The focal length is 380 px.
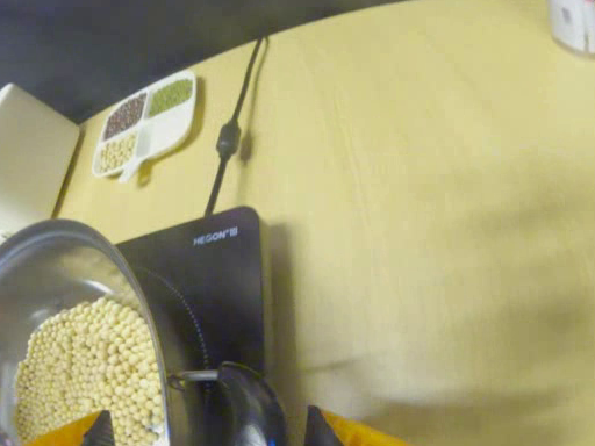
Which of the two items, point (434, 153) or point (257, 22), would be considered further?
point (257, 22)

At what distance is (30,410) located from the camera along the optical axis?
0.21 metres

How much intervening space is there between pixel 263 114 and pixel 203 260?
18.5cm

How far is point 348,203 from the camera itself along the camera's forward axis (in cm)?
26.3

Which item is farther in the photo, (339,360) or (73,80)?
(73,80)

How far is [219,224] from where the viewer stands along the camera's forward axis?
9.54 inches

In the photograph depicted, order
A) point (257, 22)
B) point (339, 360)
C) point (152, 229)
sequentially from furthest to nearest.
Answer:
1. point (257, 22)
2. point (152, 229)
3. point (339, 360)

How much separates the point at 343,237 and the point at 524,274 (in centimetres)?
12.5

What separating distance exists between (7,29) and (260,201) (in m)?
0.47

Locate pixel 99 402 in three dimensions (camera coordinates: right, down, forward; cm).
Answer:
(-12.6, 13.4, 19.2)

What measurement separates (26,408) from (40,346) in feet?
0.21

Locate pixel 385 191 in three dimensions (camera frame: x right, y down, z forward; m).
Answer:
(0.062, -0.026, 0.258)

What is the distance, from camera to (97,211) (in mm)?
367

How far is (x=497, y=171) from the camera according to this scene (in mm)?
234

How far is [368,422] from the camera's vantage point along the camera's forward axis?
0.599ft

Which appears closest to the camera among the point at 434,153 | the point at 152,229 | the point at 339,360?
the point at 339,360

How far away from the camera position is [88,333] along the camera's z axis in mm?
225

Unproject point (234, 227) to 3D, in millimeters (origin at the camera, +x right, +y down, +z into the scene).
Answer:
(-40, 3, 236)

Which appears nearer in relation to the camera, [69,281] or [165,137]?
[69,281]

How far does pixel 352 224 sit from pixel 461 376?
13.1 cm

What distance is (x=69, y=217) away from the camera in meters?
0.39

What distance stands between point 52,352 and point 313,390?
20.3 centimetres

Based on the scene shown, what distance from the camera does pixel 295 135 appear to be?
31.3cm
